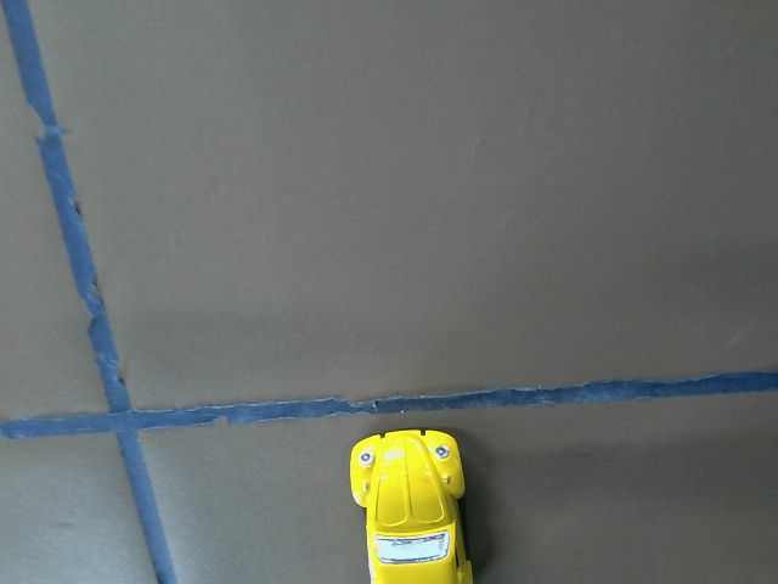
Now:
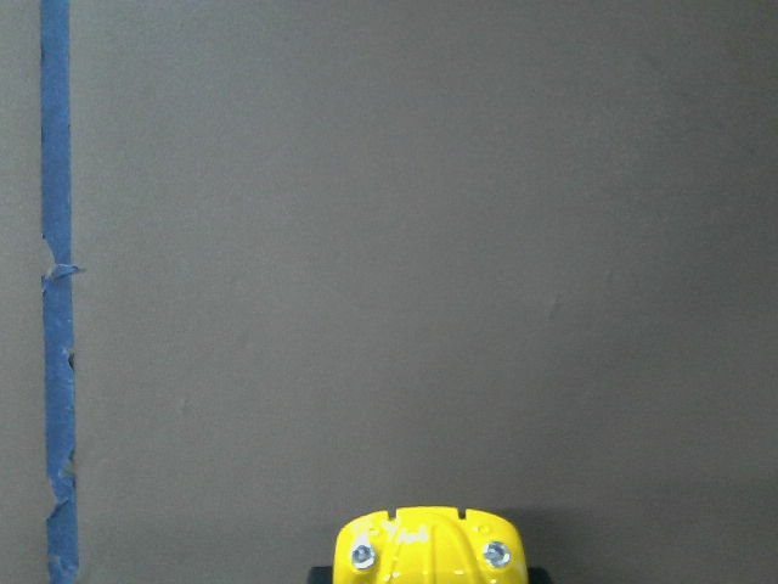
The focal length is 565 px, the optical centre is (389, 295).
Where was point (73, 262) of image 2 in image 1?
[59, 124]
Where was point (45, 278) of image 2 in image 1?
[39, 139]
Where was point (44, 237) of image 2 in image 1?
[29, 102]
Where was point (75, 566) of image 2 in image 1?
[116, 360]
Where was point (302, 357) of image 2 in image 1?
[266, 197]
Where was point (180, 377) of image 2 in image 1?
[169, 218]
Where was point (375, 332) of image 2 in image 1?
[324, 174]
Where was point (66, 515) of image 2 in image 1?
[101, 325]
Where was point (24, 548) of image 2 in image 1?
[75, 349]
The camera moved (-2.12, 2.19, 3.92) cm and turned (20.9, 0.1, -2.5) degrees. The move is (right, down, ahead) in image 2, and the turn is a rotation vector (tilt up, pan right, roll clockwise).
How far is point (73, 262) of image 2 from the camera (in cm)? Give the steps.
Same point in image 1: (59, 124)
Lens distortion: small
Corrected for the turn = (59, 124) rotated by (-20.9, -0.1, 2.5) degrees = (75, 321)
Shift in y = 321 − 262 = 59 px
Pixels from centre = 321 − 295 = 26 px
Depth = (focal length × move down − pixels from centre × move ahead) / shift = (565 × 2.19 − 26 × 3.92) / 59 = (1237.35 − 101.92) / 59 = 1135.43 / 59 = 19.2 cm
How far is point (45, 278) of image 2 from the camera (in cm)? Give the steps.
Same point in image 1: (39, 139)
Lens distortion: small
Corrected for the turn = (39, 139) rotated by (-20.9, -0.1, 2.5) degrees = (53, 334)
Shift in y = 334 − 278 = 56 px
Pixels from centre = 334 − 295 = 39 px
Depth = (focal length × move down − pixels from centre × move ahead) / shift = (565 × 2.19 − 39 × 3.92) / 56 = (1237.35 − 152.88) / 56 = 1084.47 / 56 = 19.4 cm
